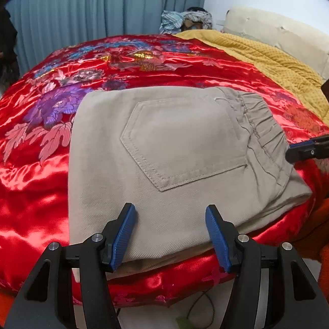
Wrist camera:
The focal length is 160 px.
For this image, determine the depth of the mustard blanket near (x=260, y=58). [metres] Reply in plain English.
Along the camera's viewing axis, the mustard blanket near (x=260, y=58) is 0.610 meters out.
in the picture how much farther away the spot at pixel (x=288, y=135) is than the spot at pixel (x=102, y=103)
[metres] Reply in plain English.
Along the optical axis, the spot at pixel (x=288, y=135) lies beyond the spot at pixel (x=102, y=103) by 0.069 meters.
please estimate depth for the spot at pixel (x=169, y=265)
[metres] Reply in plain English.
The spot at pixel (x=169, y=265) is at a depth of 0.105 meters.
From the camera's point of view, is the spot at pixel (x=135, y=83) more than 0.2 meters away? Answer yes or no.
yes
The spot at pixel (x=166, y=211) is how far from the camera (metres)? Reply in plain English.
From the look of it, the spot at pixel (x=166, y=211) is 0.116 meters from the camera.
